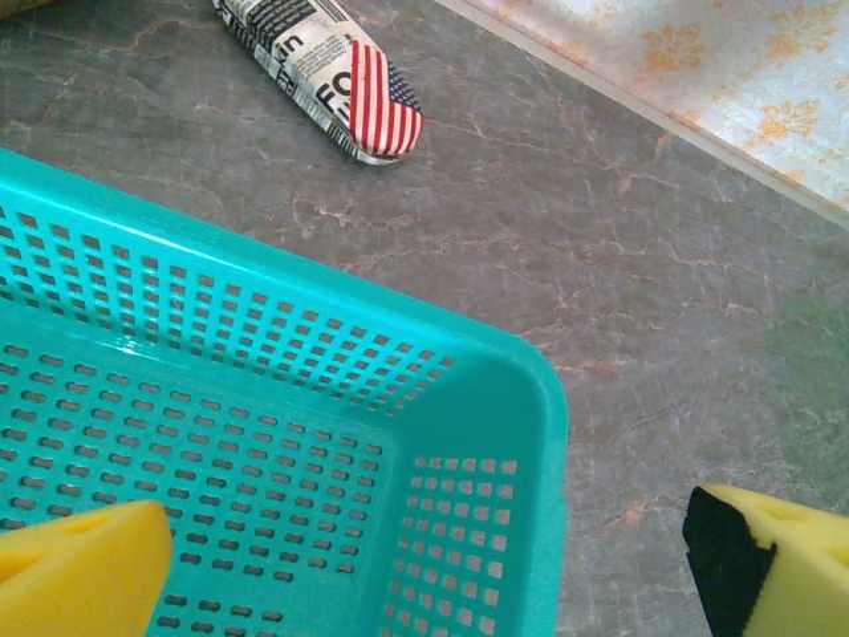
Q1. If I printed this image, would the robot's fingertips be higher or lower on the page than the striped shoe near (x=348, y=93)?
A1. In the image, the robot's fingertips appear lower than the striped shoe near (x=348, y=93).

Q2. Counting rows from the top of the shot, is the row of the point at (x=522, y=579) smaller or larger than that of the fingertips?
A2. The row number is larger for the point at (x=522, y=579).

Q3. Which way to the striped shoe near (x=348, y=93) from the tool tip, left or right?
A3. For the striped shoe near (x=348, y=93), it's left.

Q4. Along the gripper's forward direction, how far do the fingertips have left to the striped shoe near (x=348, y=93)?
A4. The striped shoe near (x=348, y=93): 0.272 m.

